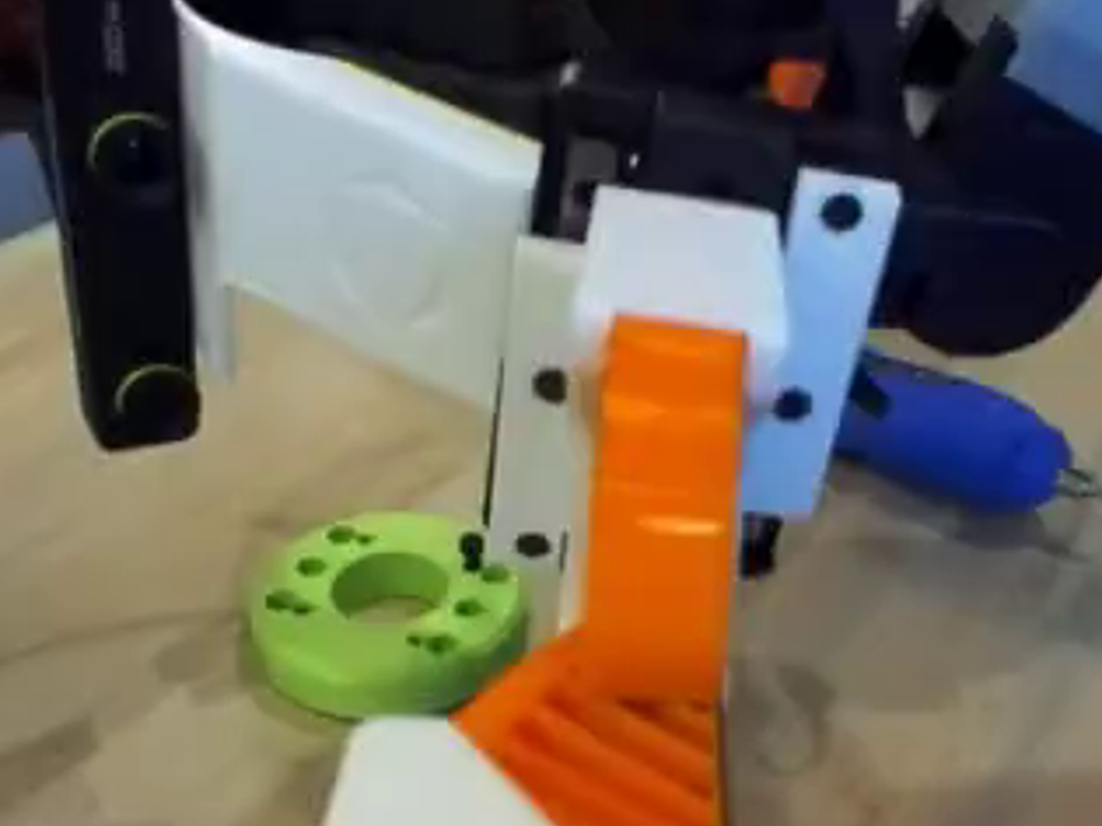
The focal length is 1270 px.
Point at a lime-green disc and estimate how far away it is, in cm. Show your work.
Position in the image: (386, 621)
Endpoints: (251, 625), (526, 603)
Span in pixels = √((526 - 251)² + (625 - 603)²) = 276 px
Actual span ≈ 8.6 cm
Depth = focal length · actual span / span in pixels = 1270 · 8.6 / 276 = 39.6 cm
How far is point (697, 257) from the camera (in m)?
0.20
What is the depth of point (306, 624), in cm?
40.1
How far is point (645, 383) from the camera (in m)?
0.17
